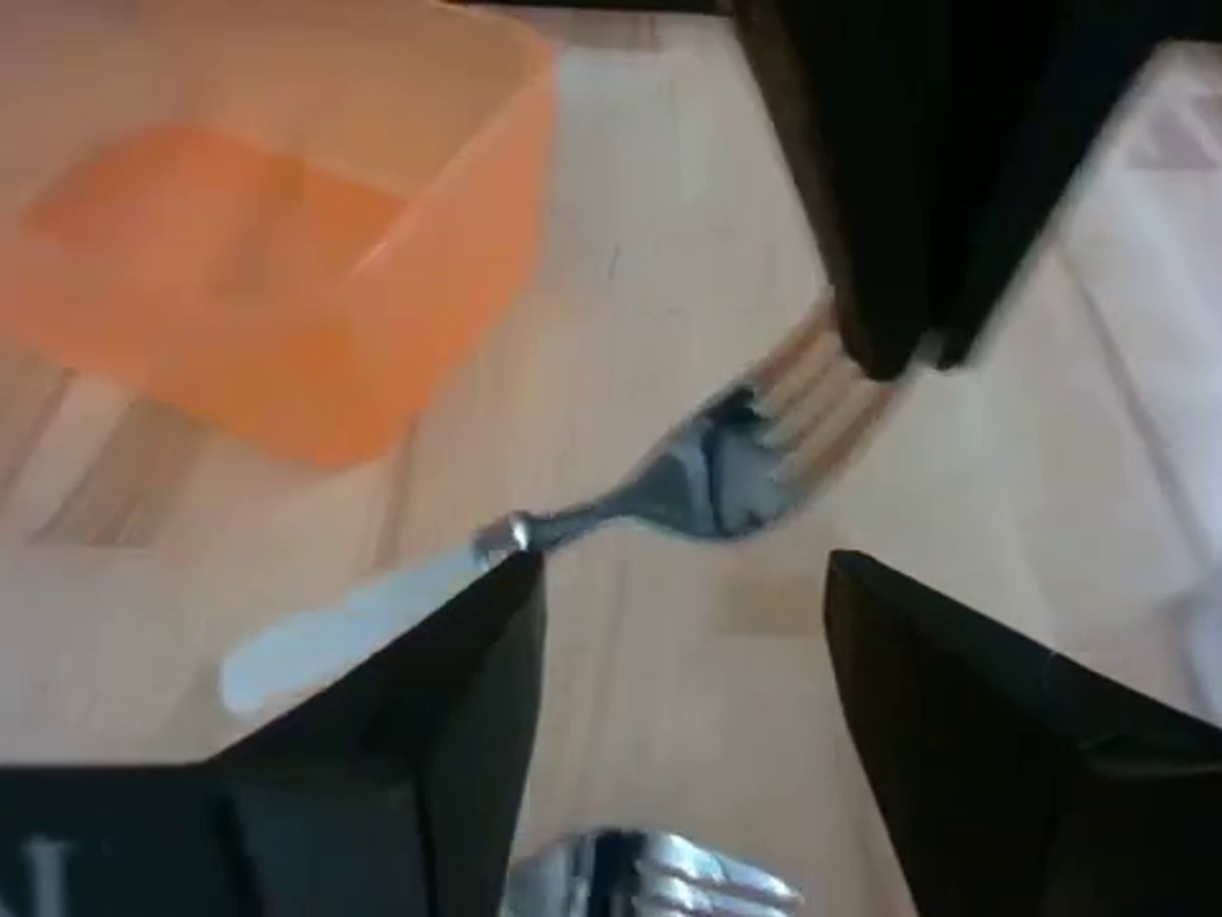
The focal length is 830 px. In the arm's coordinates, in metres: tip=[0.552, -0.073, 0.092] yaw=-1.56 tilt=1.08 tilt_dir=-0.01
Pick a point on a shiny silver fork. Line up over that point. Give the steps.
Shiny silver fork: pixel (742, 462)
Spot straight below the gripper: (662, 807)
Error right in the image: about 0.005 m
Error up in the image: about 0.017 m
Image right, in the arm's axes = (cos(yaw), sin(yaw)) = (cos(-1.56), sin(-1.56)) = (0.011, -1.000)
Image up, in the arm's axes = (-sin(yaw), cos(yaw)) = (1.000, 0.011)
Move = error right * image right + error up * image up = 0.005 * (0.011, -1.000) + 0.017 * (1.000, 0.011) = (0.017, -0.005) m
Goal = tip + move = (0.552, -0.073) + (0.017, -0.005) = (0.569, -0.078) m
Length of the move = sqrt(0.017^2 + (-0.005)^2) = 0.018 m
Lined up before moving (within 0.02 m)? 0.018 < 0.02, so yes
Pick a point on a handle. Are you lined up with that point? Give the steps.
Handle: pixel (316, 640)
Spot straight below the gripper: (662, 807)
Error right in the image: about -0.079 m
Error up in the image: about 0.034 m
Image right, in the arm's axes = (cos(yaw), sin(yaw)) = (cos(-1.56), sin(-1.56)) = (0.011, -1.000)
Image up, in the arm's axes = (-sin(yaw), cos(yaw)) = (1.000, 0.011)
Move = error right * image right + error up * image up = -0.079 * (0.011, -1.000) + 0.034 * (1.000, 0.011) = (0.033, 0.079) m
Goal = tip + move = (0.552, -0.073) + (0.033, 0.079) = (0.585, 0.006) m
Length of the move = sqrt(0.033^2 + 0.079^2) = 0.086 m
Lined up (within 0.02 m)? 0.086 >= 0.02, so no
